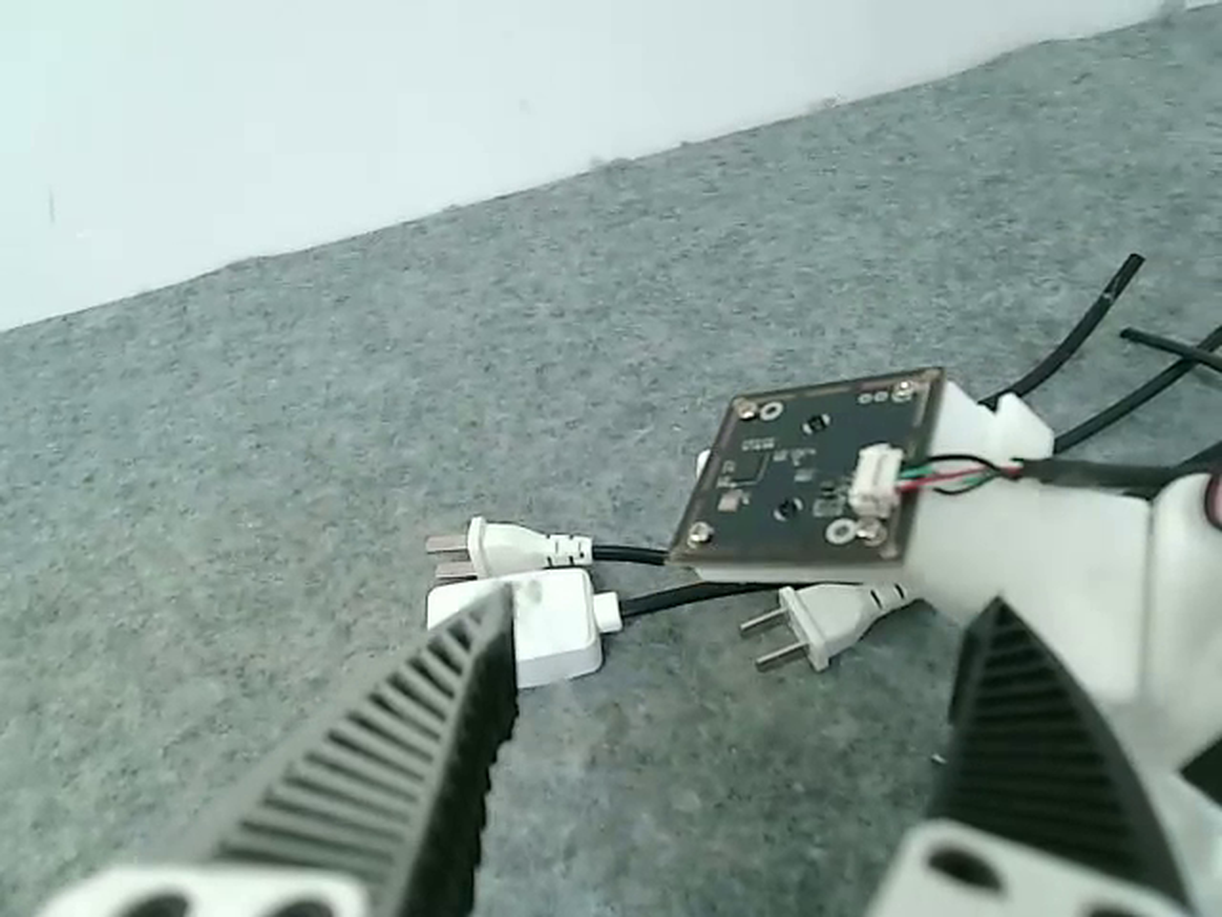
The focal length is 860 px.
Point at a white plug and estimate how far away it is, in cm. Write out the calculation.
Pixel: (562, 616)
Edge pixels: (517, 575), (533, 685)
Size in pixels = √((533 - 517)² + (685 - 575)²) = 111 px
Physical size ≈ 3.1 cm
Distance from the camera = focal length × physical size / size in pixels = 860 × 3.1 / 111 = 24.0 cm
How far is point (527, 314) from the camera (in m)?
0.35
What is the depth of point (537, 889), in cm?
21.3
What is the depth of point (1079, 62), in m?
0.40
